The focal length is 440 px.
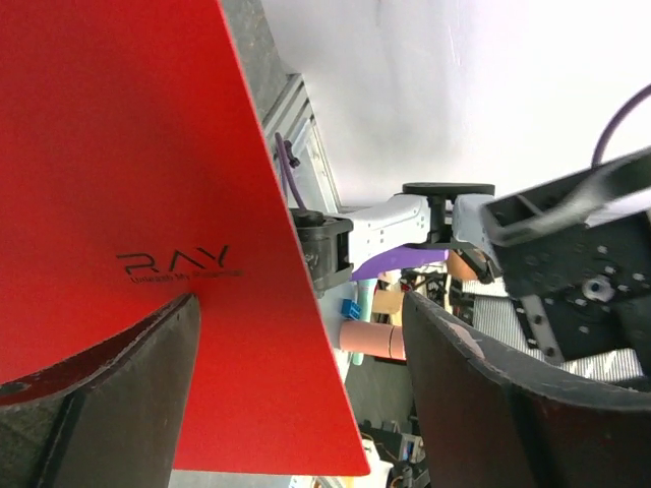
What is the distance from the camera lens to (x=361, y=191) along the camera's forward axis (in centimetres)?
81.5

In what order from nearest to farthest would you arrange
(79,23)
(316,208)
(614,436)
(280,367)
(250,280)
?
(614,436) → (79,23) → (250,280) → (280,367) → (316,208)

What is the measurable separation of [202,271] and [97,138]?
0.050 m

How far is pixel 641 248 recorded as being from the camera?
263 mm

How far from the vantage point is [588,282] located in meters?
0.266

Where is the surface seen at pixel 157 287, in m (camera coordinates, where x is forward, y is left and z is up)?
(0.144, 0.057, -0.014)

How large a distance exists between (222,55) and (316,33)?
0.566 metres

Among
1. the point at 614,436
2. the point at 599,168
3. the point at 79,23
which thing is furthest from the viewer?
the point at 599,168

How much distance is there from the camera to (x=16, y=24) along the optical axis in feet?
0.325

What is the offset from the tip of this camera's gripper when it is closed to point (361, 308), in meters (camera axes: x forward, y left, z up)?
(0.802, -0.085, -0.120)

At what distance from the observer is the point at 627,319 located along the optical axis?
9.94 inches

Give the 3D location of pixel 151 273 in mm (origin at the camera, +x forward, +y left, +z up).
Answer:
(141, 57, -10)

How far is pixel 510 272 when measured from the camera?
0.887 feet

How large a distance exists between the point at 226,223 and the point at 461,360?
7.4 centimetres

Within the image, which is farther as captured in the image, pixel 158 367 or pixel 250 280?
pixel 250 280

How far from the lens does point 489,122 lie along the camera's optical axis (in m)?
0.637

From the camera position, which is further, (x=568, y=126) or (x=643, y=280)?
(x=568, y=126)

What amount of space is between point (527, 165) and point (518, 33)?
0.202 metres

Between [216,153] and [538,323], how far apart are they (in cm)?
23.4

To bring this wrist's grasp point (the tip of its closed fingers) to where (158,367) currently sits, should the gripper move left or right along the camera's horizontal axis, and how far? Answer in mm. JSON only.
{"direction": "left", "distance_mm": 30}

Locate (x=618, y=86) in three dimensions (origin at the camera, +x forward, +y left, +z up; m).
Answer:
(0.551, -0.357, 0.192)

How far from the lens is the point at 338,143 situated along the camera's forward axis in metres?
0.753

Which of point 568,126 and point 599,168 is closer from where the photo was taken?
point 599,168

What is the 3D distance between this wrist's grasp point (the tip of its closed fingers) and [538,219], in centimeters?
15.0

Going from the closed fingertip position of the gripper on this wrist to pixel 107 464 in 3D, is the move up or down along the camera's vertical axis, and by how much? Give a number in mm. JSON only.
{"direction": "down", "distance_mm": 20}

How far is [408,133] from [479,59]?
152mm

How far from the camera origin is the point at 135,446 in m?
0.088
